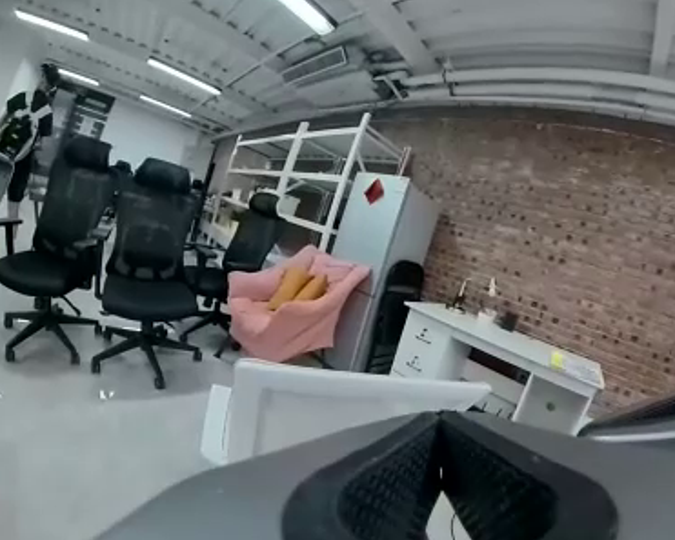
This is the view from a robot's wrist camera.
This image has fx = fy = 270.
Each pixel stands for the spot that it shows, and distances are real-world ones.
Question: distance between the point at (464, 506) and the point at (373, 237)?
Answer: Around 1.813 metres.

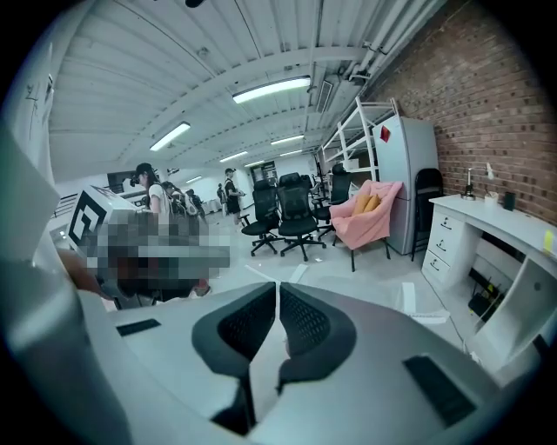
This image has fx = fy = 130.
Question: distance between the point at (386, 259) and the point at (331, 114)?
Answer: Around 4.060 metres.

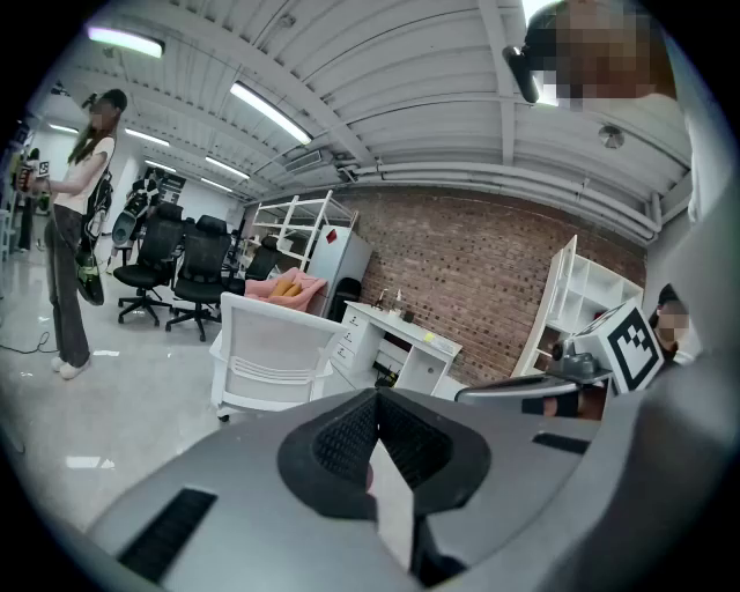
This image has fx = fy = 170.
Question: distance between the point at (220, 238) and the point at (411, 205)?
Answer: Around 2.339 metres.

